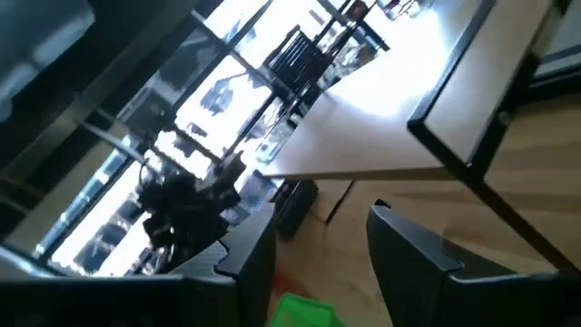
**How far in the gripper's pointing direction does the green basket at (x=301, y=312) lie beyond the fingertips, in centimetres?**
18.1 centimetres.

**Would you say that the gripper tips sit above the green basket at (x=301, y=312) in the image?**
Yes.

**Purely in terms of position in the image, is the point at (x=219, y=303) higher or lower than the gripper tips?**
Lower.

